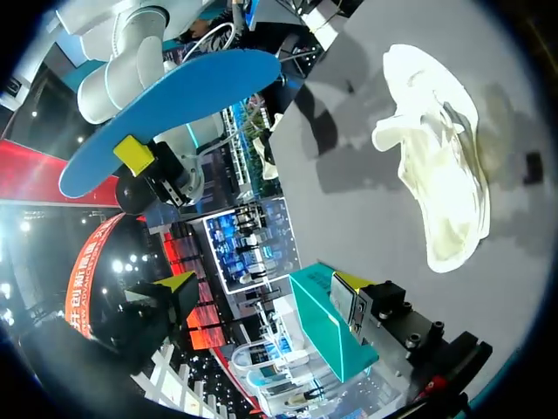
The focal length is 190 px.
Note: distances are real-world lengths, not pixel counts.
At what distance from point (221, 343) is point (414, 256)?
24.801ft

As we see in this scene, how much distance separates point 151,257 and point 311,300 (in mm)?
6523

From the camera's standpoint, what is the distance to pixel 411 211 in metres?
0.260

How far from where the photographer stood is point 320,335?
61.1 centimetres

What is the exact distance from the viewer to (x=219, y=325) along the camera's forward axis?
562.2cm

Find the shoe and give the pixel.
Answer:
[440, 157]

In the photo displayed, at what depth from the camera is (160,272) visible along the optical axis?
541.2 centimetres

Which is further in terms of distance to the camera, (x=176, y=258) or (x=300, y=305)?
(x=176, y=258)

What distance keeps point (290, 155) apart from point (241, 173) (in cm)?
178.7

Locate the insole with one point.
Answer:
(175, 97)

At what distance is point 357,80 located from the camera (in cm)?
27.7

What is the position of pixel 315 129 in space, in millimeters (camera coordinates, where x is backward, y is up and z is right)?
(-495, 232, 123)

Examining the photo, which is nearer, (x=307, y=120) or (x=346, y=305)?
(x=346, y=305)

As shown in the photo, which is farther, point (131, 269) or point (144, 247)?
point (144, 247)

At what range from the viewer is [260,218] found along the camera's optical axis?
5821mm

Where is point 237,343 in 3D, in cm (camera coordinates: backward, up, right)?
(-557.1, -510.7, -135.1)

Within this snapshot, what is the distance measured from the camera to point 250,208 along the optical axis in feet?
19.989

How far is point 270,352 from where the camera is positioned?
504.7 centimetres

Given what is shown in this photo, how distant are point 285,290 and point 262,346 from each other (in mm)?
2467
